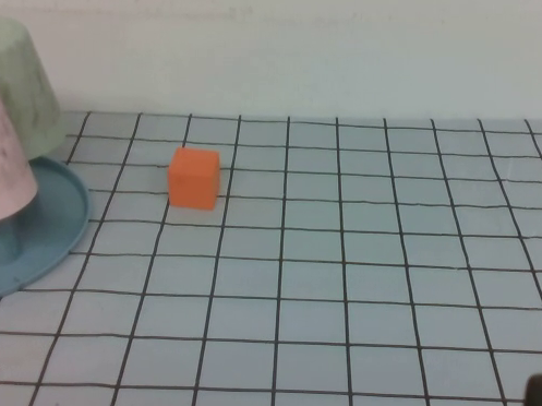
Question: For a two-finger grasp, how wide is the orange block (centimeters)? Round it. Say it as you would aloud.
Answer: four centimetres

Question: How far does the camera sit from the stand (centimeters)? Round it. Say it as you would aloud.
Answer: fifty-one centimetres

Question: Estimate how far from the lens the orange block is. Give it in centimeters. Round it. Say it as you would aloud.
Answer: fifty-four centimetres

